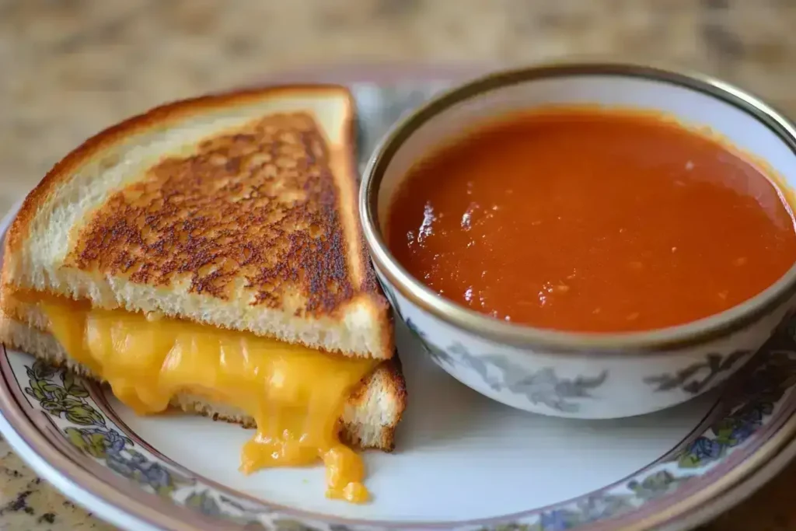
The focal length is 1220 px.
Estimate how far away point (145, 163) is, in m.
0.397
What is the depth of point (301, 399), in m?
0.338
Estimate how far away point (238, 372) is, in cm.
34.4
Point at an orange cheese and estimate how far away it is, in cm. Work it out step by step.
Location: (226, 379)
Endpoints: (40, 302), (360, 458)
Apparent span = sqrt((360 - 40)^2 + (458 - 302)^2) = 356 px
Actual span: about 10.0 cm
Distance = focal length * actual span / apparent span = 1220 * 10.0 / 356 = 34.3 cm
